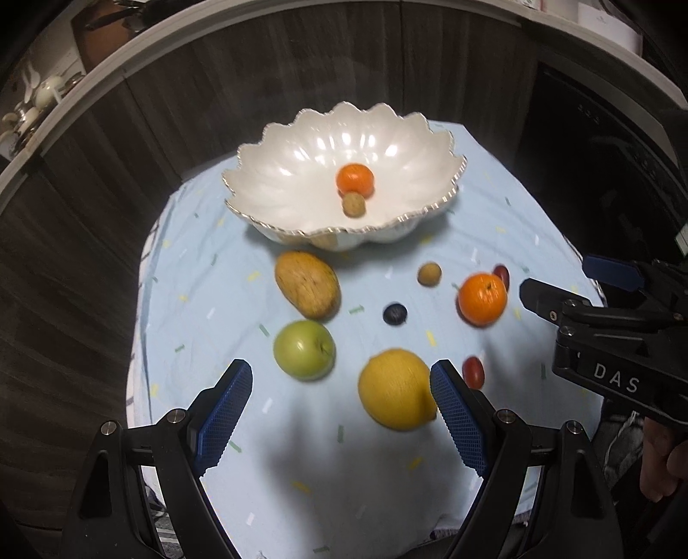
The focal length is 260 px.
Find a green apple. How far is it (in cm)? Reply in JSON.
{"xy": [304, 349], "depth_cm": 18.6}
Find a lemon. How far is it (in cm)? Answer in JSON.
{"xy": [396, 389], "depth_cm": 15.7}
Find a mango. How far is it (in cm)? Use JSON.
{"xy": [308, 290], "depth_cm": 22.6}
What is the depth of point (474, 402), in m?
0.077
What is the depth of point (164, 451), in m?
0.053
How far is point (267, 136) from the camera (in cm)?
32.3
